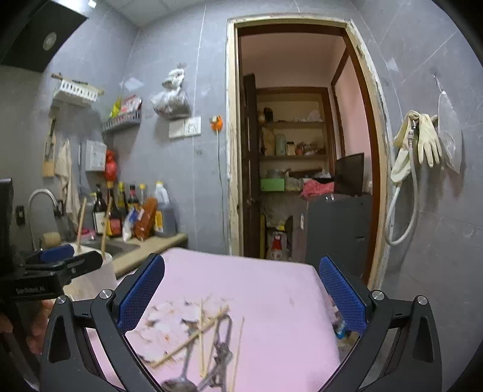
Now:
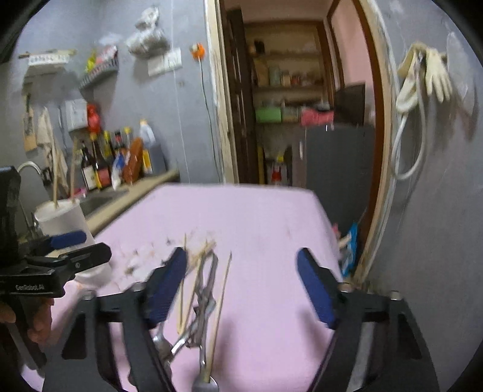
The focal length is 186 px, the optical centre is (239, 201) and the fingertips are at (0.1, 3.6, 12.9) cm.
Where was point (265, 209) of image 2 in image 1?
[271, 281]
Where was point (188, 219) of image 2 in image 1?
[203, 285]
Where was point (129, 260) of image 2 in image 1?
[148, 314]
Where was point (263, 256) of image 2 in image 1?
[272, 322]
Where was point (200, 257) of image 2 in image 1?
[217, 319]
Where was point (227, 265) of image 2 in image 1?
[240, 327]
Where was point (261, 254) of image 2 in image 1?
[270, 321]
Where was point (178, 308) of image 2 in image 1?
[200, 358]
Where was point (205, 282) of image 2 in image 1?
[222, 339]
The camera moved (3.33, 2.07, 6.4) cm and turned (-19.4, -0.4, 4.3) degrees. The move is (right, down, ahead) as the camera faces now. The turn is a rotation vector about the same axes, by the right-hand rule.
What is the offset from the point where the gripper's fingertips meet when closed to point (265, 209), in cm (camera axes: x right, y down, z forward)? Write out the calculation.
Match in image 1: (271, 281)
Lens distortion: small
With the camera's turn undone = (271, 281) rotated by (19.4, 0.4, -4.3) degrees = (273, 211)
Parallax in x = 273 - 265 = 8 px, too small to triangulate
Depth ≈ 38.6 cm
Right of the camera = (x - centre x) × depth / focal length = (265 - 239) × 38.6 / 186 = 5.4 cm
Down from the camera = (y - centre y) × depth / focal length = (209 - 201) × 38.6 / 186 = 1.7 cm
From the fingertips = (right, down, depth) - fingertips = (5.4, 1.7, 38.6) - (0.1, 3.6, 12.9) = (5.3, -1.9, 25.7) cm
Between the fingers? no
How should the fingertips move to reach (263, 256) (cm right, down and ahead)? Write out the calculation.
Match in image 1: (272, 322)
Lens distortion: too large to triangulate
Depth ≈ 26.0 cm
Right of the camera ≈ 3.5 cm
Down from the camera ≈ 8.0 cm
From the fingertips = (right, down, depth) - fingertips = (3.5, 8.0, 26.0) - (0.1, 3.6, 12.9) = (3.4, 4.4, 13.1) cm
Between the fingers? no
